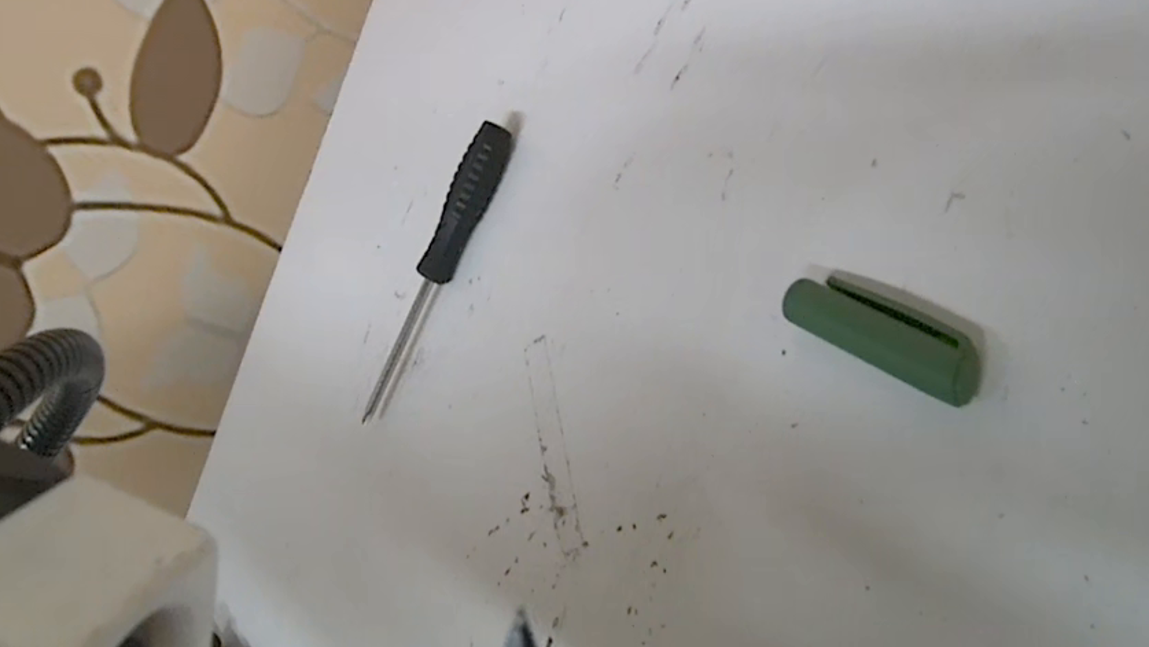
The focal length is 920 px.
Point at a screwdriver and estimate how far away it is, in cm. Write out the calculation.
Pixel: (479, 172)
Edges: (382, 406), (499, 124)
Apparent size = sqrt((499 - 382)^2 + (406 - 124)^2) = 305 px
Physical size ≈ 13.7 cm
Distance from the camera = focal length * physical size / apparent size = 920 * 13.7 / 305 = 41.3 cm
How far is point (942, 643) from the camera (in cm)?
21.7
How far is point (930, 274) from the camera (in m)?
0.248
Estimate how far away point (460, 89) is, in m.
0.479
